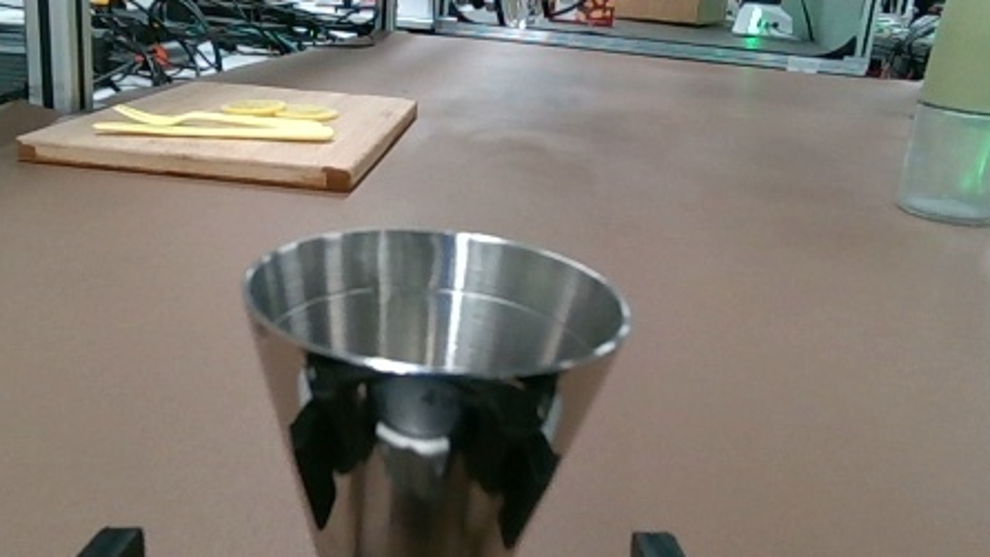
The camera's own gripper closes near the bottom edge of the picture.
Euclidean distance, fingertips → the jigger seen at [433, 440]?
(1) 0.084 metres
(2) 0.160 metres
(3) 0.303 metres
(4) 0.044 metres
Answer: 1
